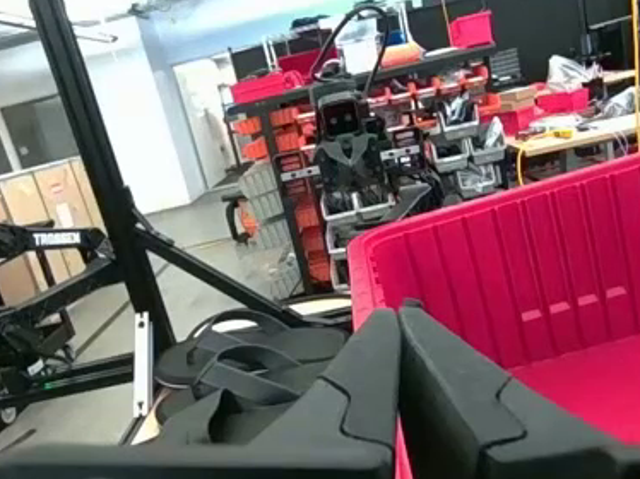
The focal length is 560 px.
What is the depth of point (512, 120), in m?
2.641
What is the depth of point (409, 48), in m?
2.381
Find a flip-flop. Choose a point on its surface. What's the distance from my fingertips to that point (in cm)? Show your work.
Where the fingertips would meet: pixel (393, 331), depth ~ 10.9 cm
Flip-flop: pixel (312, 344), depth ~ 76.3 cm
Ahead = object depth - fingertip depth = 76.3 - 10.9 = 65.4 cm
Right of the fingertips ~ -4.8 cm
Down from the fingertips ~ 12.9 cm
Straight-line distance = sqrt(ahead**2 + right**2 + down**2) = sqrt(65.4**2 + (-4.8)**2 + 12.9**2) = 66.8 cm
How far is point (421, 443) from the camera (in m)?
0.083
